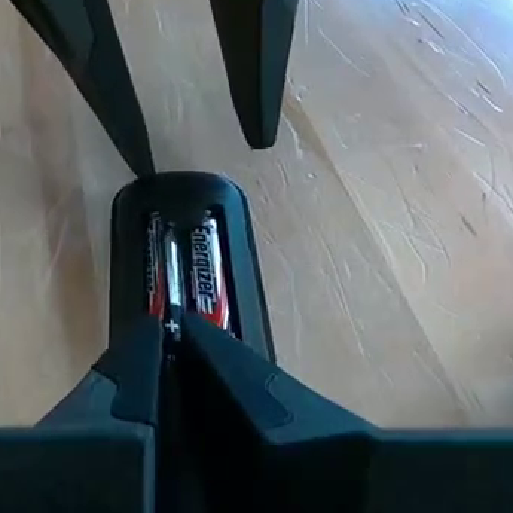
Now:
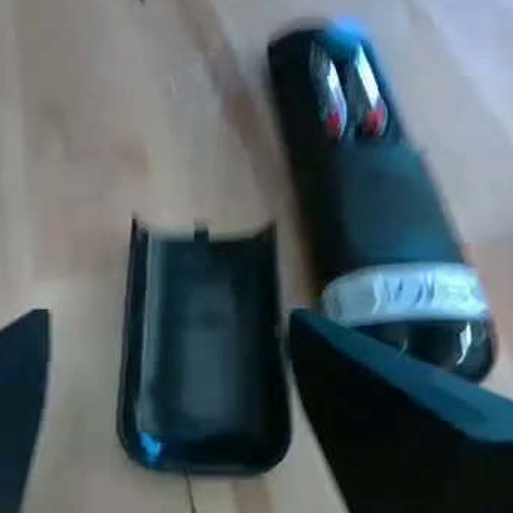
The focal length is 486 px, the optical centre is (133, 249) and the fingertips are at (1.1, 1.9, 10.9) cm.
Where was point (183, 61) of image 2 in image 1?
[20, 224]
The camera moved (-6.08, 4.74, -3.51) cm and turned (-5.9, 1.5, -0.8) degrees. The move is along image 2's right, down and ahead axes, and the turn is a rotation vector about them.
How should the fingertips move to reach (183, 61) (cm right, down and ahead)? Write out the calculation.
Same point in image 1: (20, 224)
Lens distortion: small
Corrected for the turn = (20, 224) rotated by (5.9, -1.5, 0.8) degrees = (6, 171)
Parallax in x = 6 - 183 = -177 px
Pixels from centre = 6 - 133 = -127 px
Depth = (focal length · move right - pixels from centre · move ahead) / parallax = (486 · (-6.08) - (-127) · (-3.51)) / (-177) = (-2954.88 - 445.77) / (-177) = -3400.65 / (-177) = 19.2 cm
Right of the camera = (x - centre x) · depth / focal length = (183 - 133) · 19.2 / 486 = 2.0 cm
Down from the camera = (y - centre y) · depth / focal length = (61 - 249) · 19.2 / 486 = -7.4 cm
From the fingertips = (right, down, depth) - fingertips = (2.0, -7.4, 19.2) - (1.1, 1.9, 10.9) = (0.9, -9.3, 8.3) cm
Between the fingers? no
